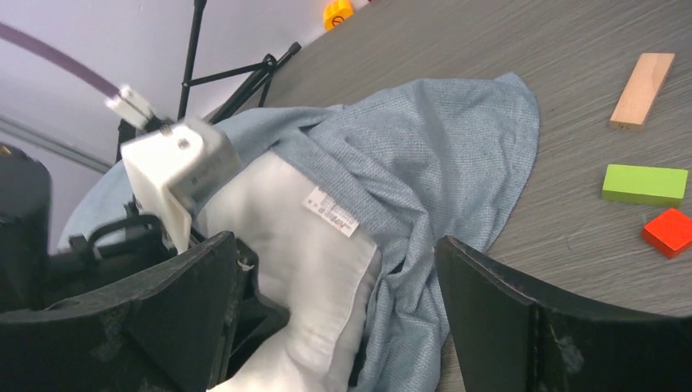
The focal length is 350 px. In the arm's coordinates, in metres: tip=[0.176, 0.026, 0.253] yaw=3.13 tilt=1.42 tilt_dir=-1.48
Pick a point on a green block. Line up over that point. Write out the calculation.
Green block: pixel (645, 184)
Where the gripper would land: (486, 325)
Error right in the picture ≈ 0.148 m
Error up in the picture ≈ 0.091 m
Picture right, in the arm's axes = (cos(yaw), sin(yaw)) = (cos(3.13), sin(3.13)) = (-1.000, 0.012)
Picture up, in the arm's axes = (-sin(yaw), cos(yaw)) = (-0.012, -1.000)
Move = error right × picture right + error up × picture up = 0.148 × (-1.000, 0.012) + 0.091 × (-0.012, -1.000) = (-0.149, -0.089) m
Target = tip + move = (0.176, 0.026) + (-0.149, -0.089) = (0.027, -0.063) m
Distance to move = √((-0.149)² + (-0.089)²) = 0.174 m
Lined up before the move (within 0.02 m)? 0.174 ≥ 0.02, so no
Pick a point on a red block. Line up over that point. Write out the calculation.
Red block: pixel (670, 231)
Where the gripper would land: (486, 325)
Error right in the picture ≈ 0.148 m
Error up in the picture ≈ 0.050 m
Picture right, in the arm's axes = (cos(yaw), sin(yaw)) = (cos(3.13), sin(3.13)) = (-1.000, 0.012)
Picture up, in the arm's axes = (-sin(yaw), cos(yaw)) = (-0.012, -1.000)
Move = error right × picture right + error up × picture up = 0.148 × (-1.000, 0.012) + 0.050 × (-0.012, -1.000) = (-0.149, -0.048) m
Target = tip + move = (0.176, 0.026) + (-0.149, -0.048) = (0.027, -0.022) m
Distance to move = √((-0.149)² + (-0.048)²) = 0.157 m
Lined up before the move (within 0.02 m)? 0.157 ≥ 0.02, so no
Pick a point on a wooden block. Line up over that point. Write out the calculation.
Wooden block: pixel (643, 91)
Where the gripper would land: (486, 325)
Error right in the picture ≈ 0.179 m
Error up in the picture ≈ 0.183 m
Picture right, in the arm's axes = (cos(yaw), sin(yaw)) = (cos(3.13), sin(3.13)) = (-1.000, 0.012)
Picture up, in the arm's axes = (-sin(yaw), cos(yaw)) = (-0.012, -1.000)
Move = error right × picture right + error up × picture up = 0.179 × (-1.000, 0.012) + 0.183 × (-0.012, -1.000) = (-0.181, -0.181) m
Target = tip + move = (0.176, 0.026) + (-0.181, -0.181) = (-0.005, -0.155) m
Distance to move = √((-0.181)² + (-0.181)²) = 0.256 m
Lined up before the move (within 0.02 m)? 0.256 ≥ 0.02, so no
